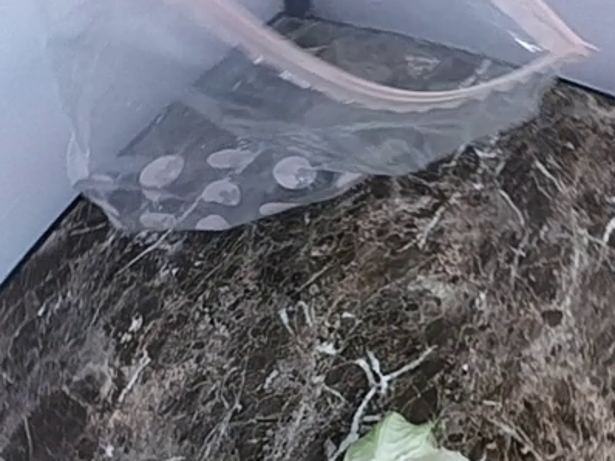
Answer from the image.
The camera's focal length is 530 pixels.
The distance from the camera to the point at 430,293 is 15 in.
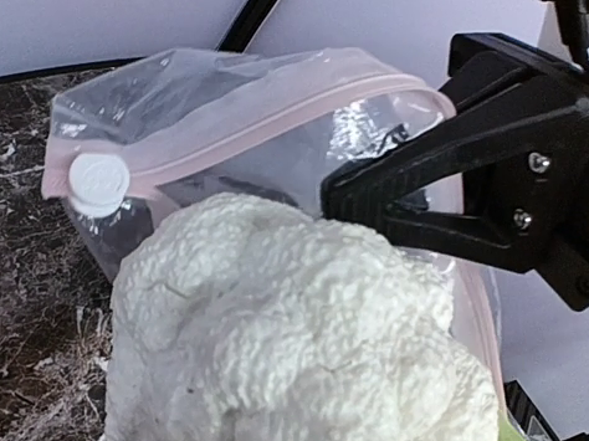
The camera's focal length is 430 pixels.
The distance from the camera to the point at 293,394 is 3 in.
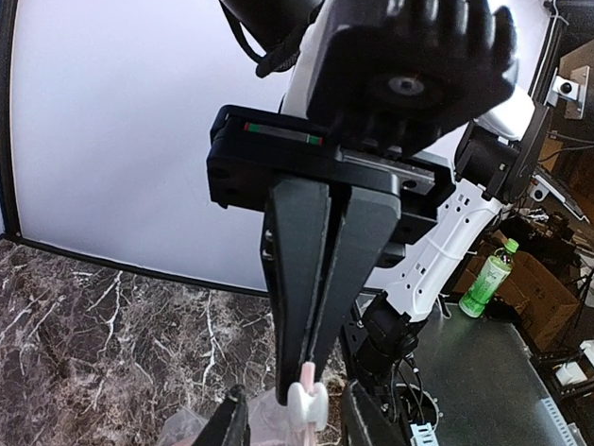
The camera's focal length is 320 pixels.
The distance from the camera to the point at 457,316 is 27 in.
